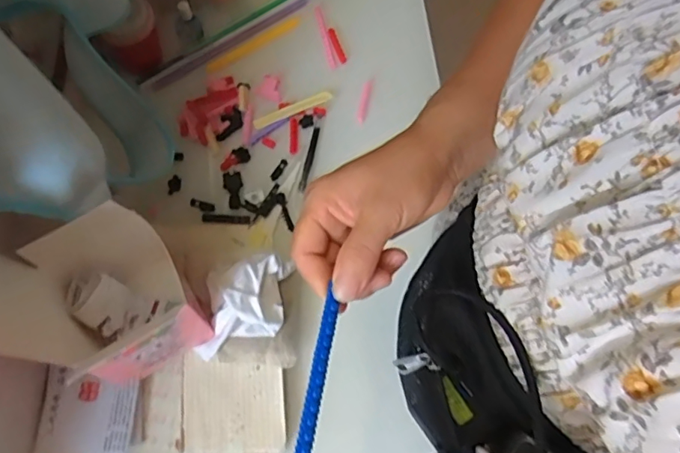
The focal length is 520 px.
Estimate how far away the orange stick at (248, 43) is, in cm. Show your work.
Endpoints: (206, 70), (299, 18)
Actual size ≈ 12.6 cm
Size in the image = sqrt((299 - 206)^2 + (70 - 18)^2) = 107 px
Depth = focal length * actual size / size in the image = 520 * 12.6 / 107 = 61.2 cm
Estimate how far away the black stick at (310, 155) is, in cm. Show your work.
Endpoints: (316, 126), (302, 191)
Actual size ≈ 7.1 cm
Size in the image = sqrt((316 - 302)^2 + (191 - 126)^2) = 66 px
Depth = focal length * actual size / size in the image = 520 * 7.1 / 66 = 55.9 cm
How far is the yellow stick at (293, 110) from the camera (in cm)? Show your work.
Endpoints: (254, 126), (332, 94)
Actual size ≈ 9.1 cm
Size in the image = sqrt((332 - 254)^2 + (126 - 94)^2) = 84 px
Depth = focal length * actual size / size in the image = 520 * 9.1 / 84 = 56.3 cm
